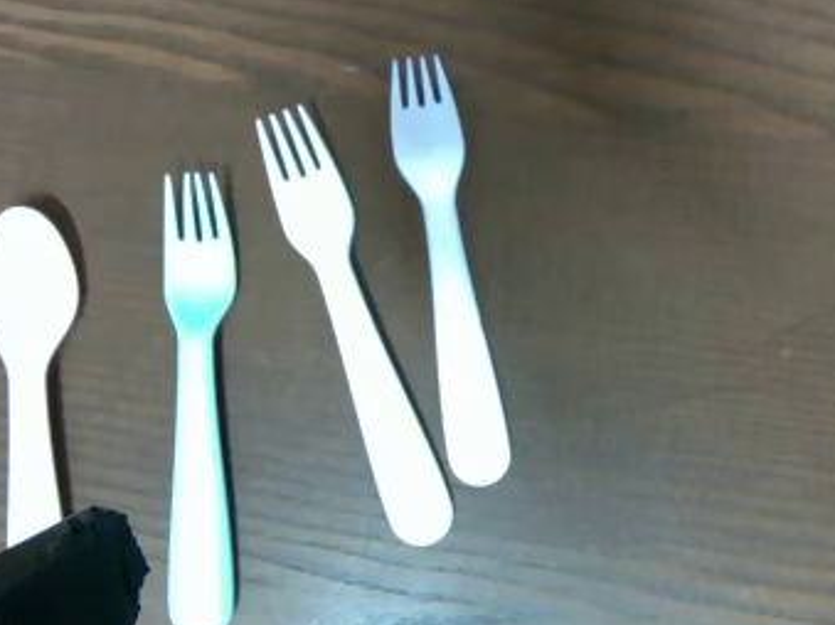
Query: Compute the lateral displacement of the white spoon from the center of the fingertips. Measure in centimetres.
Result: 16.9 cm left
Query: From the tips of the fingers, how far forward along the approach axis is the white spoon? Measure in centimetres.
Result: ~18.3 cm
